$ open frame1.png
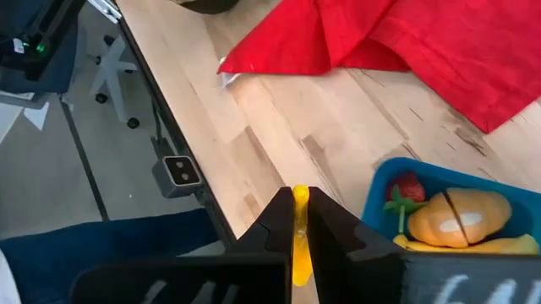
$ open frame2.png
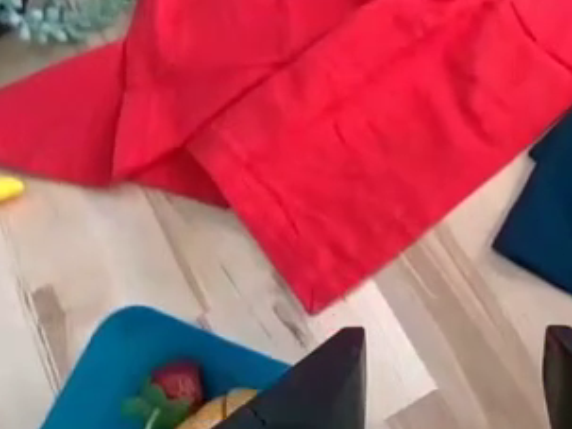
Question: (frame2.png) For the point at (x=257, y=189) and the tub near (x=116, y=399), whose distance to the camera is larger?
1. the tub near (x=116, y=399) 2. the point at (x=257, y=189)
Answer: 2

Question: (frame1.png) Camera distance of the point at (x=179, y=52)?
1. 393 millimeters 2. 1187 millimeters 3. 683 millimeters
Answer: 1

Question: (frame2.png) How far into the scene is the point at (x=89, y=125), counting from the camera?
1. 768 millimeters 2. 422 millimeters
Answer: 2

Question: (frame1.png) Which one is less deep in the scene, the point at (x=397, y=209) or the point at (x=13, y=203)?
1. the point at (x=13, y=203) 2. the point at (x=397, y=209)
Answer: 2

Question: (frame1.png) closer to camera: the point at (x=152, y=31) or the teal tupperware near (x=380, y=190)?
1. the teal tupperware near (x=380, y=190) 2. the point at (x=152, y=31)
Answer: 1

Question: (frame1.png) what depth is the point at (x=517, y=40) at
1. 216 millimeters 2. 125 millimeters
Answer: 1

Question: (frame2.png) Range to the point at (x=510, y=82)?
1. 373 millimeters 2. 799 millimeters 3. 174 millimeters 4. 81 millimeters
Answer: 1

